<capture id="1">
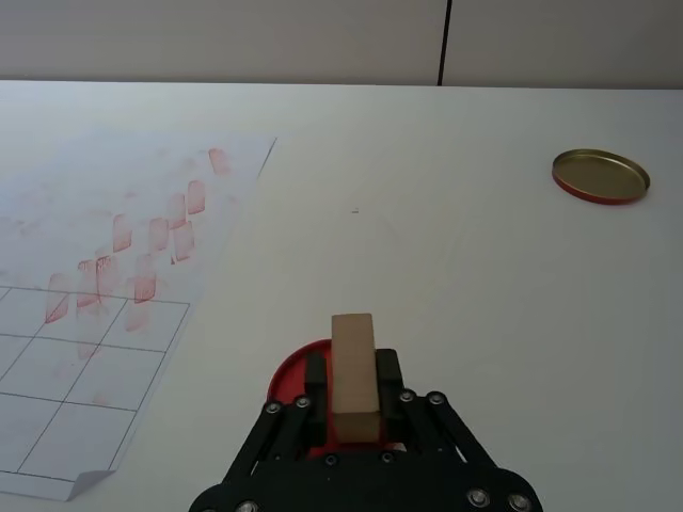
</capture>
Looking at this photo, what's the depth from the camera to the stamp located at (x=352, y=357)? Depth: 0.163 m.
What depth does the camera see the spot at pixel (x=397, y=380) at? 0.155 m or so.
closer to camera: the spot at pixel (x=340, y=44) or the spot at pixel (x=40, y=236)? The spot at pixel (x=40, y=236), it seems.
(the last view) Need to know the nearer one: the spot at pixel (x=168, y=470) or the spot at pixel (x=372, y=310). The nearer one is the spot at pixel (x=168, y=470).
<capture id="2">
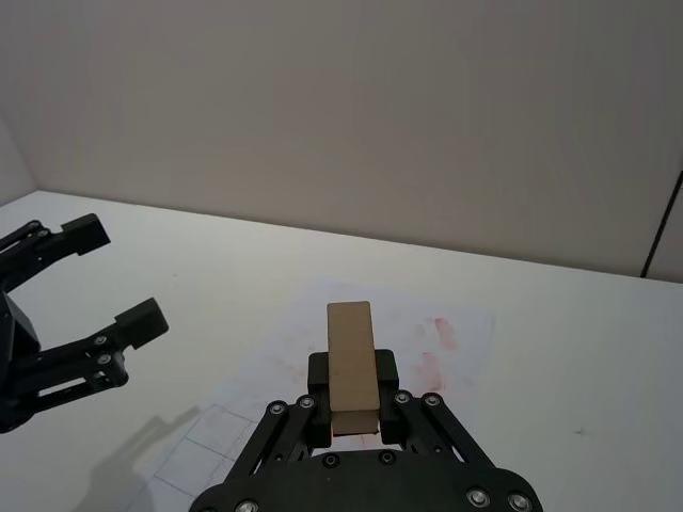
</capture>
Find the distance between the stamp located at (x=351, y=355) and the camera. Around 0.162 m.
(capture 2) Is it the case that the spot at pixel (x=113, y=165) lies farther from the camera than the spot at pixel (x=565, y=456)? Yes
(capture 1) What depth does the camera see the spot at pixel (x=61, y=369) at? About 0.222 m from the camera.
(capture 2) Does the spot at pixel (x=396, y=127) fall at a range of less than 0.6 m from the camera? Yes
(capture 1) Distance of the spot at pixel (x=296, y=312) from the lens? Roughly 0.242 m.
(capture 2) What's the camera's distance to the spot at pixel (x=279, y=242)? Depth: 0.533 m.
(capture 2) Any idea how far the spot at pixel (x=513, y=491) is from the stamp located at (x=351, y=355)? Somewhere around 0.074 m.
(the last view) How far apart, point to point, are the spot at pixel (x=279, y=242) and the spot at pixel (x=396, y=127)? It comes to 0.205 m.
